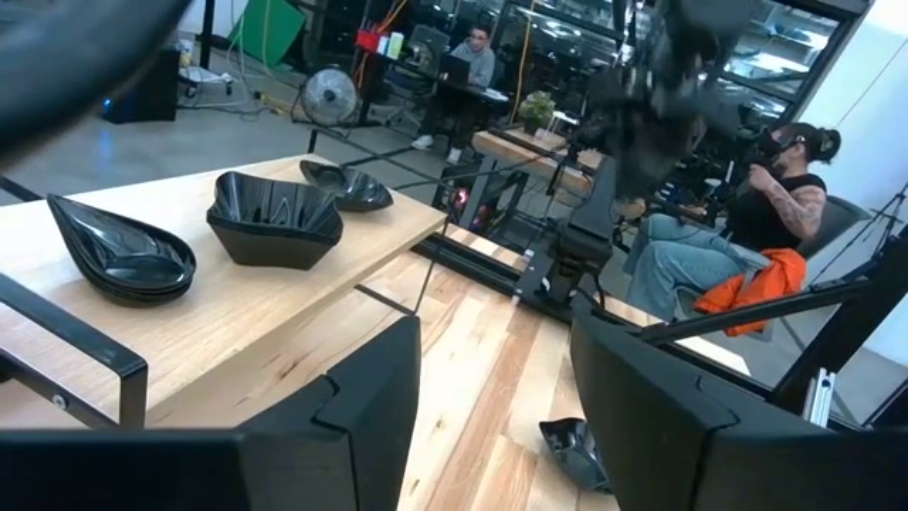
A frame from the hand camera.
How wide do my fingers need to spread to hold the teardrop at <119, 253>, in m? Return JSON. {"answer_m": 0.073}
